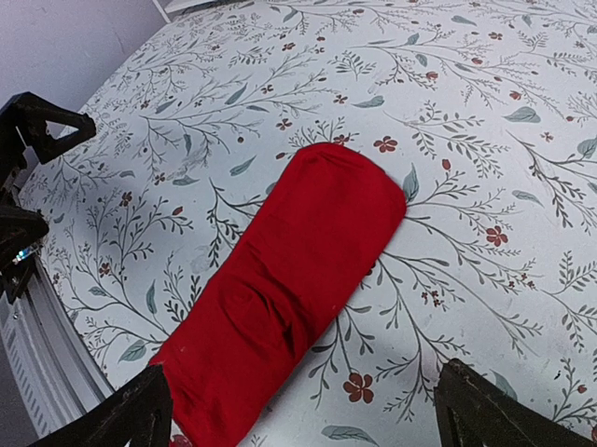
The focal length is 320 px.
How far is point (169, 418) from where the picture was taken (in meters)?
0.09

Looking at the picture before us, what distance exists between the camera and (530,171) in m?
0.18

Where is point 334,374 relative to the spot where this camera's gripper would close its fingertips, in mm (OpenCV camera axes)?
(18, 35, 72)

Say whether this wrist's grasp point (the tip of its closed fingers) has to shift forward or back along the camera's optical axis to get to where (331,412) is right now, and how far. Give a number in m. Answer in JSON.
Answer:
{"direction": "forward", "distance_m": 0.062}

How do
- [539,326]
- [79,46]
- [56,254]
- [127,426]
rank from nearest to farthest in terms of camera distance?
[127,426], [539,326], [56,254], [79,46]

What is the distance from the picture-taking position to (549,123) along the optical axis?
0.19 metres

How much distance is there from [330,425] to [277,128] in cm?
23.2

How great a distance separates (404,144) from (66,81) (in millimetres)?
619

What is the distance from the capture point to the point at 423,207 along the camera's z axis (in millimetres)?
197

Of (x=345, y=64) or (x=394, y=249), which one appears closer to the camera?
(x=394, y=249)

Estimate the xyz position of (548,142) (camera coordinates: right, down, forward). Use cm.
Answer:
(18.8, -6.0, 18.6)

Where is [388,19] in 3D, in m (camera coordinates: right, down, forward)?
(0.104, -0.238, 0.312)

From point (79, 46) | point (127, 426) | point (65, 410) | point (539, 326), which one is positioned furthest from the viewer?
point (79, 46)

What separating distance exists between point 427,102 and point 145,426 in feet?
0.90

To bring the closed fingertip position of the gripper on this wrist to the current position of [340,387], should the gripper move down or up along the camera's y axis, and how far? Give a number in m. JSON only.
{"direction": "down", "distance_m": 0.041}

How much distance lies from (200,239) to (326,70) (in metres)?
0.20

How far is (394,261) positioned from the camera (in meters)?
0.19

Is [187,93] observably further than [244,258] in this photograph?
Yes

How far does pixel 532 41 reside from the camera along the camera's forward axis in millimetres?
237

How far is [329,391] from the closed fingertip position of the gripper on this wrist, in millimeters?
83

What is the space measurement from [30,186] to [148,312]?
430mm

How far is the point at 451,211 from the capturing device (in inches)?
7.44

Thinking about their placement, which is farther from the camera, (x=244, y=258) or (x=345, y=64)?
(x=345, y=64)

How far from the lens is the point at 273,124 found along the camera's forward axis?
10.83 inches

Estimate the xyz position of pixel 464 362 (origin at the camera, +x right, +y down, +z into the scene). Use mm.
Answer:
(90, 77, 146)

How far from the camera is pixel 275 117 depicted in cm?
27.8

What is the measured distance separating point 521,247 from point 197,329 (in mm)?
212
